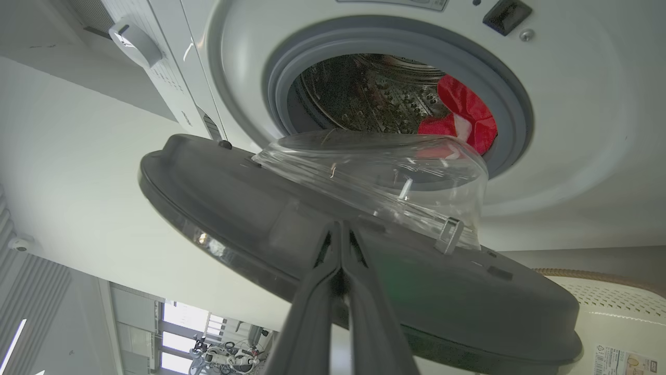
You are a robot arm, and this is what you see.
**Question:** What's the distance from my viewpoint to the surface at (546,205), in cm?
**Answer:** Approx. 35.1 cm

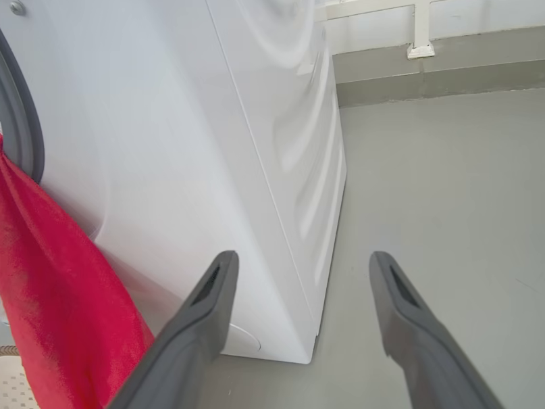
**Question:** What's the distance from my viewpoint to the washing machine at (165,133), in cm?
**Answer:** Approx. 20.2 cm

